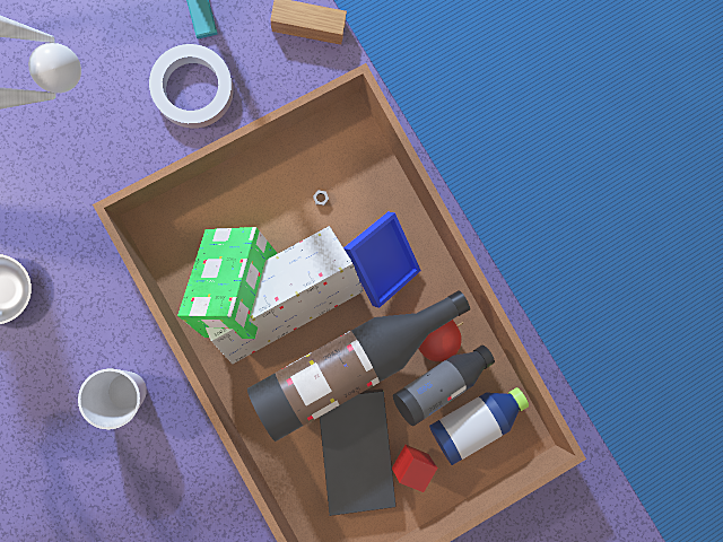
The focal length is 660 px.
<question>Quick one: depth of the tray near (383, 259)?</question>
<answer>89.9 cm</answer>
<question>Quick one: depth of the bottle near (346, 366)?</question>
<answer>81.3 cm</answer>
<question>Quick one: depth of the ball near (54, 68)?</question>
<answer>52.8 cm</answer>
<question>Quick one: depth of the cup near (111, 398)?</question>
<answer>89.7 cm</answer>
